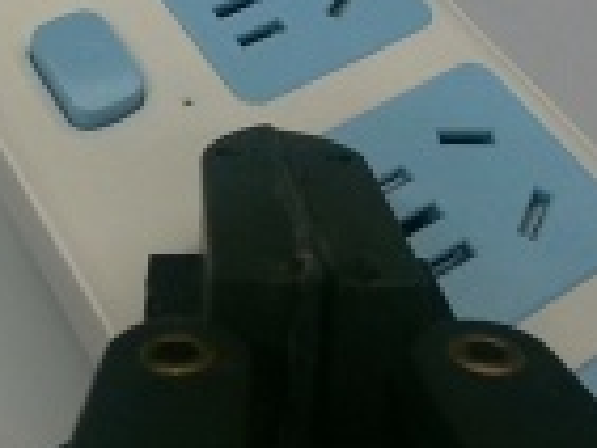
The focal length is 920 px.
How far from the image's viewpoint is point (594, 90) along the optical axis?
0.571ft

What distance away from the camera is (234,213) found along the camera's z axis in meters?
0.083

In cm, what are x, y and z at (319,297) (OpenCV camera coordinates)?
(0.1, 0.6, 7.6)

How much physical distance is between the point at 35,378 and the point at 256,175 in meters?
0.061

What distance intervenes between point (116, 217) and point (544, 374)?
0.200 feet

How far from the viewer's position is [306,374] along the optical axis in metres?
0.077

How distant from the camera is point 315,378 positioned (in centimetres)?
7.7

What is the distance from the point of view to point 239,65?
127 mm

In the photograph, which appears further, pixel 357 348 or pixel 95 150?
pixel 95 150

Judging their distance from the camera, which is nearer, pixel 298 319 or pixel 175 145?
pixel 298 319

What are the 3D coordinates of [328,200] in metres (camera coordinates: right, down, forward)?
(0.002, -0.002, 0.086)

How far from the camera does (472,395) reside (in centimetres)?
6.7

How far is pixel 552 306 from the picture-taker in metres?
0.115

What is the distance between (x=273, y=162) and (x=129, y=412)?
3.5 centimetres

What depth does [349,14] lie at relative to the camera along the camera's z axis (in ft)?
0.441

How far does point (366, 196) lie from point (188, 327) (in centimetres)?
2.3

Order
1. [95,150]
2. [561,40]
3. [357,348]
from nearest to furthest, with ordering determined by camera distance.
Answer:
[357,348] < [95,150] < [561,40]

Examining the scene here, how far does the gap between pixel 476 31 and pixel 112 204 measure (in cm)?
6.0

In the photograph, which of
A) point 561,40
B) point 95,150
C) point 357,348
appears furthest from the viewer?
point 561,40

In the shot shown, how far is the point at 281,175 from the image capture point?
0.089 meters

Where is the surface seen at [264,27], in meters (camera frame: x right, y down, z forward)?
(-0.005, -0.028, 0.132)

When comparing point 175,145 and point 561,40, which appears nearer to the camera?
point 175,145

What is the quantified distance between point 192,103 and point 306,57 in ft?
0.059
